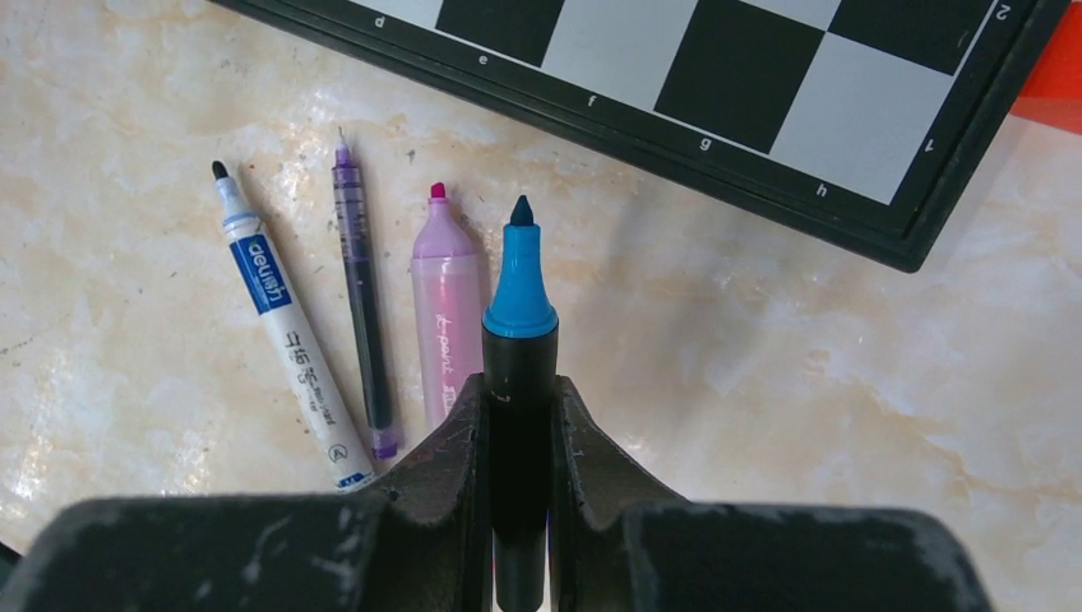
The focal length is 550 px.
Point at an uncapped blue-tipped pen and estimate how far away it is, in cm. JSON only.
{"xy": [518, 286], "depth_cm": 11.2}
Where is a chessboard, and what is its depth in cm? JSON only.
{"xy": [766, 75], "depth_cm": 15.4}
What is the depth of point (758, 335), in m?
0.19
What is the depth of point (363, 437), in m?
0.22
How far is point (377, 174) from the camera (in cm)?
20.0
